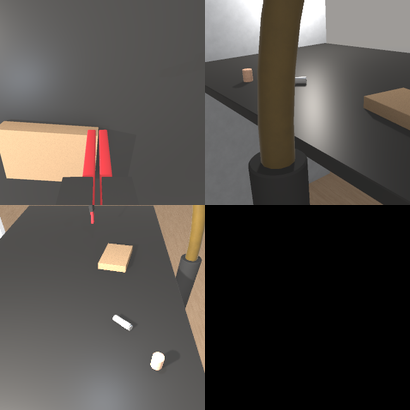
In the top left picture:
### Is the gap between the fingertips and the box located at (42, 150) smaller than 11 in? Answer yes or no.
yes

